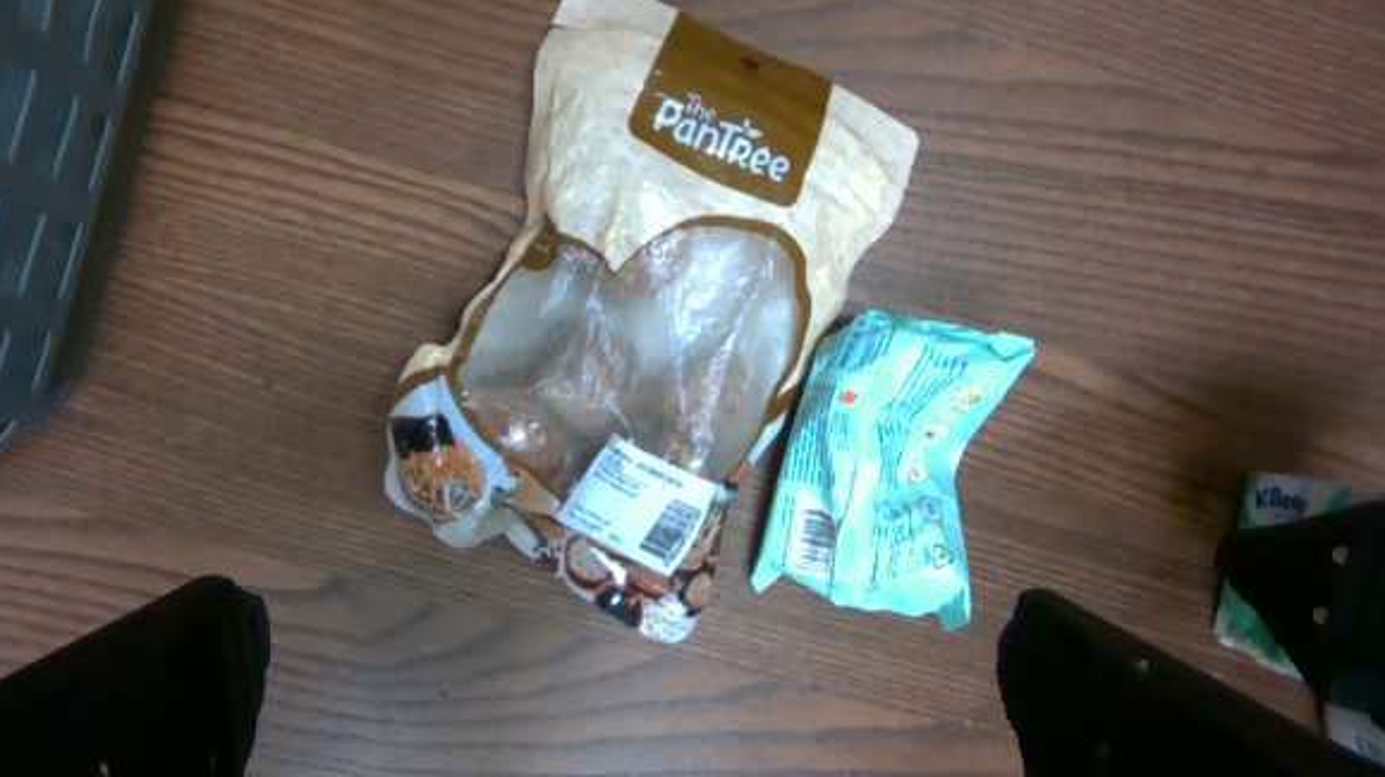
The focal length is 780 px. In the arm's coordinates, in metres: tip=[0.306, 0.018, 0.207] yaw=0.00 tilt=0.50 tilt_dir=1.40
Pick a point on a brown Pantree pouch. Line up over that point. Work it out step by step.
Brown Pantree pouch: pixel (584, 419)
Spot straight below the gripper: (574, 462)
Error right in the image ≈ 0.004 m
Error up in the image ≈ 0.016 m
Image right, in the arm's axes = (cos(yaw), sin(yaw)) = (cos(0.00), sin(0.00)) = (1.000, 0.000)
Image up, in the arm's axes = (-sin(yaw), cos(yaw)) = (0.000, 1.000)
Move = error right × image right + error up × image up = 0.004 × (1.000, 0.000) + 0.016 × (0.000, 1.000) = (0.004, 0.016) m
Target = tip + move = (0.306, 0.018) + (0.004, 0.016) = (0.310, 0.034) m
Length of the move = √(0.004² + 0.016²) = 0.016 m
Lined up before the move (within 0.02 m)? 0.016 < 0.02, so yes
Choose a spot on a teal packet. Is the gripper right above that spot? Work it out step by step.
Teal packet: pixel (907, 383)
Spot straight below the gripper: (574, 462)
Error right in the image ≈ 0.122 m
Error up in the image ≈ 0.030 m
Image right, in the arm's axes = (cos(yaw), sin(yaw)) = (cos(0.00), sin(0.00)) = (1.000, 0.000)
Image up, in the arm's axes = (-sin(yaw), cos(yaw)) = (0.000, 1.000)
Move = error right × image right + error up × image up = 0.122 × (1.000, 0.000) + 0.030 × (0.000, 1.000) = (0.122, 0.030) m
Target = tip + move = (0.306, 0.018) + (0.122, 0.030) = (0.428, 0.048) m
Length of the move = √(0.122² + 0.030²) = 0.126 m
Lined up (within 0.02 m)? 0.126 ≥ 0.02, so no
